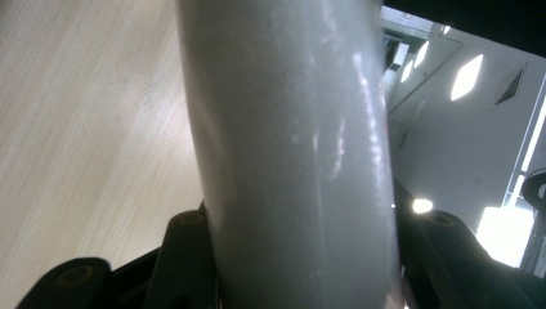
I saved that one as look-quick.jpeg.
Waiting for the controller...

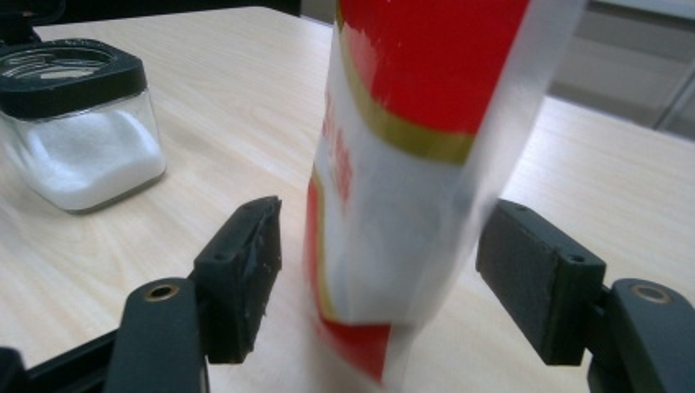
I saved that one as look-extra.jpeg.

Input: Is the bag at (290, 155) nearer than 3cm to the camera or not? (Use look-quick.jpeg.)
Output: no
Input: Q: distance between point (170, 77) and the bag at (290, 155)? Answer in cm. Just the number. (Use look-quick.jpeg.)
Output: 24.1
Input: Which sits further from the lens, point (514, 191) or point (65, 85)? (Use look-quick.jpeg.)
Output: point (514, 191)
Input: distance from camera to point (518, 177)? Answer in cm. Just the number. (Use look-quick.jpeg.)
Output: 220.9
